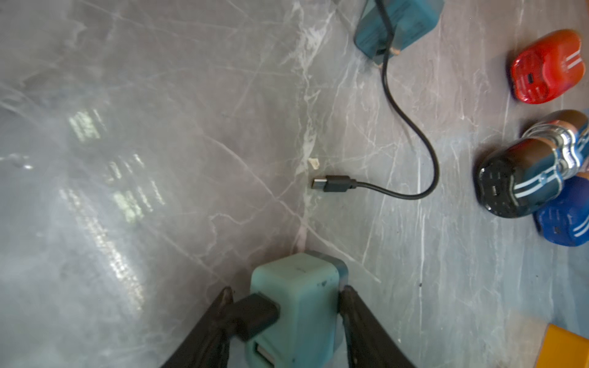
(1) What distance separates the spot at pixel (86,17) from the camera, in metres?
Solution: 0.085 metres.
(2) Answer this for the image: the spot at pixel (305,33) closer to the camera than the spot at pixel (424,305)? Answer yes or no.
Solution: Yes.
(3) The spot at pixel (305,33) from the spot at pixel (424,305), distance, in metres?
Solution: 0.199 metres.
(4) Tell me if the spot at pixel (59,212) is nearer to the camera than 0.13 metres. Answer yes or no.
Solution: Yes.
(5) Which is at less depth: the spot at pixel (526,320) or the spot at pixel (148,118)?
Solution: The spot at pixel (148,118).
